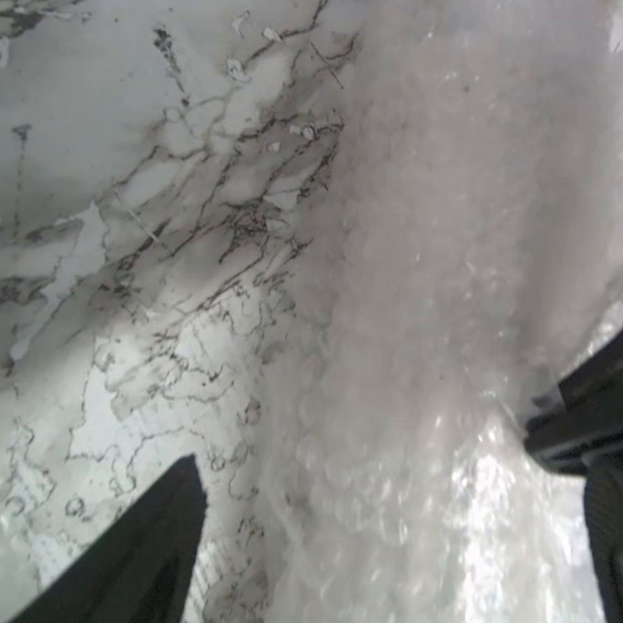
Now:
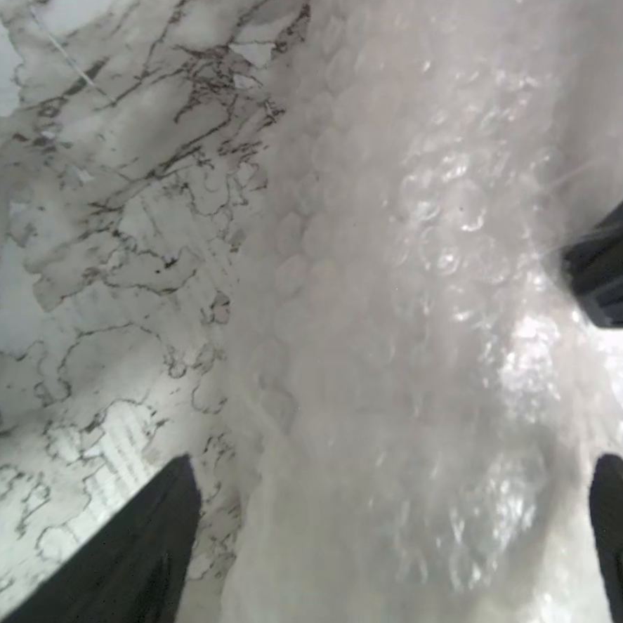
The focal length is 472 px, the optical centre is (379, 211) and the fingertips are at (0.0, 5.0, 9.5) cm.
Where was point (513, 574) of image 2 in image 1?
out of view
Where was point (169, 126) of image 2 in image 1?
[215, 267]
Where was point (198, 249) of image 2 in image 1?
[236, 364]
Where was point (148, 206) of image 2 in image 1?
[197, 332]
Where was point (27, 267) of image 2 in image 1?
[106, 387]
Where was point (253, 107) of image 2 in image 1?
[281, 244]
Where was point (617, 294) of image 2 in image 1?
[558, 455]
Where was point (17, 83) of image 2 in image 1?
[104, 246]
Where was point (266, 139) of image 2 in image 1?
[292, 269]
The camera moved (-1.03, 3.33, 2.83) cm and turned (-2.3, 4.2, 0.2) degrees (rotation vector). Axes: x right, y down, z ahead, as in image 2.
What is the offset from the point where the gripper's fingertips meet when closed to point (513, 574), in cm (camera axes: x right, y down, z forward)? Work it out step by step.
Match in image 1: out of view, so can't triangulate
Depth: about 9.8 cm
Right of the camera: about 2.8 cm
Down from the camera: about 7.1 cm
From the fingertips = (right, down, depth) - fingertips = (2.8, 7.1, 9.8) - (0.0, 5.0, 9.5) = (2.8, 2.1, 0.3) cm
Would the fingertips close on that exact spot? no
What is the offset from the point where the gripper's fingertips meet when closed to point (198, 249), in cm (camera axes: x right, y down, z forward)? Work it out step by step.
Match in image 1: (236, 364)
Lens distortion: small, but non-square pixels can throw off triangulation
Depth: about 13.4 cm
Right of the camera = (x - centre x) * depth / focal length = (198 - 379) * 13.4 / 472 = -5.1 cm
Down from the camera = (y - centre y) * depth / focal length = (249 - 211) * 13.4 / 472 = 1.1 cm
From the fingertips = (right, down, depth) - fingertips = (-5.1, 1.1, 13.4) - (0.0, 5.0, 9.5) = (-5.1, -3.9, 3.9) cm
Would the fingertips close on that exact spot? no
